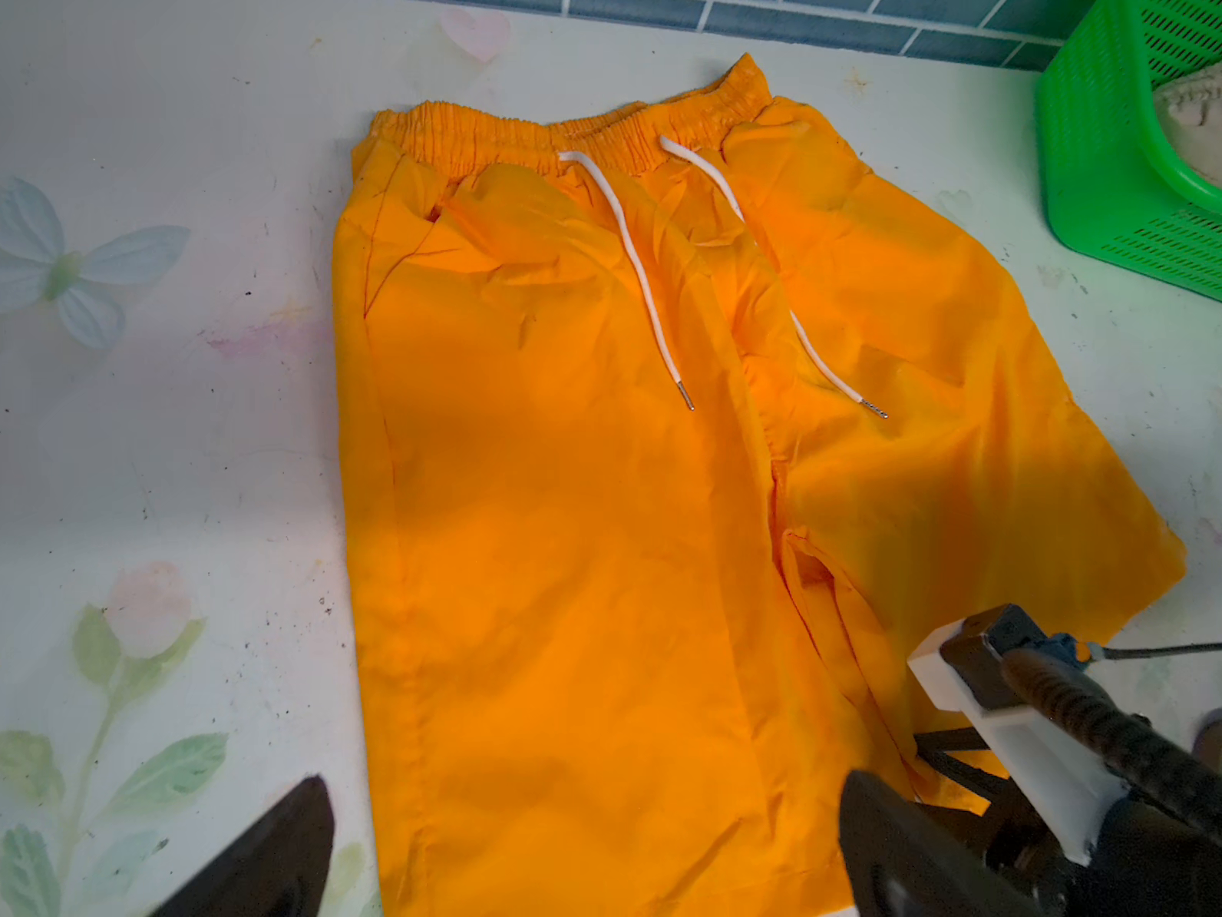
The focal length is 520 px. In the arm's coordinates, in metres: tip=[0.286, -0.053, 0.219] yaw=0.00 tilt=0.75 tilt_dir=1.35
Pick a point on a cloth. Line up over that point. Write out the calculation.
Cloth: pixel (652, 588)
Going straight down, the gripper lands at: (503, 696)
Gap right in the picture: about 0.086 m
Gap up in the picture: about 0.055 m
Picture right, in the arm's axes = (cos(yaw), sin(yaw)) = (cos(0.00), sin(0.00)) = (1.000, 0.000)
Picture up, in the arm's axes = (-sin(yaw), cos(yaw)) = (0.000, 1.000)
Move = gap right * picture right + gap up * picture up = 0.086 * (1.000, 0.000) + 0.055 * (0.000, 1.000) = (0.086, 0.055) m
Target = tip + move = (0.286, -0.053) + (0.086, 0.055) = (0.372, 0.002) m
Length of the move = sqrt(0.086^2 + 0.055^2) = 0.102 m
Already lined up (within 0.02 m)? 0.102 >= 0.02, so no
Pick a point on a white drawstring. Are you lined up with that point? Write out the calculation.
White drawstring: pixel (677, 150)
Going straight down, the gripper lands at: (503, 696)
Gap right in the picture: about 0.108 m
Gap up in the picture: about 0.340 m
Picture right, in the arm's axes = (cos(yaw), sin(yaw)) = (cos(0.00), sin(0.00)) = (1.000, 0.000)
Picture up, in the arm's axes = (-sin(yaw), cos(yaw)) = (0.000, 1.000)
Move = gap right * picture right + gap up * picture up = 0.108 * (1.000, 0.000) + 0.340 * (0.000, 1.000) = (0.108, 0.340) m
Target = tip + move = (0.286, -0.053) + (0.108, 0.340) = (0.394, 0.287) m
Length of the move = sqrt(0.108^2 + 0.340^2) = 0.357 m
Lined up (within 0.02 m)? 0.357 >= 0.02, so no
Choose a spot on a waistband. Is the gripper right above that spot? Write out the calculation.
Waistband: pixel (462, 140)
Going straight down, the gripper lands at: (503, 696)
Gap right in the picture: about -0.040 m
Gap up in the picture: about 0.325 m
Picture right, in the arm's axes = (cos(yaw), sin(yaw)) = (cos(0.00), sin(0.00)) = (1.000, 0.000)
Picture up, in the arm's axes = (-sin(yaw), cos(yaw)) = (0.000, 1.000)
Move = gap right * picture right + gap up * picture up = -0.040 * (1.000, 0.000) + 0.325 * (0.000, 1.000) = (-0.040, 0.325) m
Target = tip + move = (0.286, -0.053) + (-0.040, 0.325) = (0.246, 0.272) m
Length of the move = sqrt((-0.040)^2 + 0.325^2) = 0.327 m
Lined up (within 0.02 m)? 0.327 >= 0.02, so no
